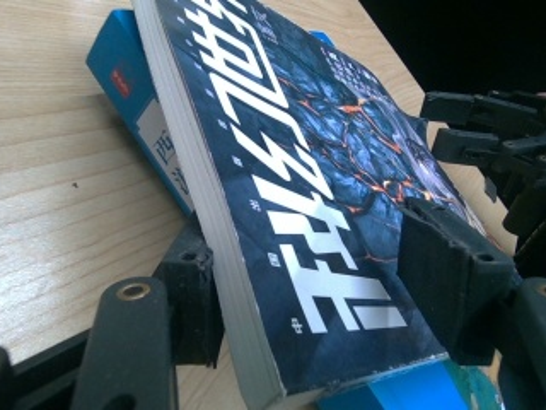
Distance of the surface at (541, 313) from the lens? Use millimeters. About 58 millimeters
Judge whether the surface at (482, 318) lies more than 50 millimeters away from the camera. Yes
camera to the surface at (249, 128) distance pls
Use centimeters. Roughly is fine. About 10 centimeters
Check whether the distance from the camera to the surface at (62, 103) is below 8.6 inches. Yes
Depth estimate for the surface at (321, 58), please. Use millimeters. About 207 millimeters
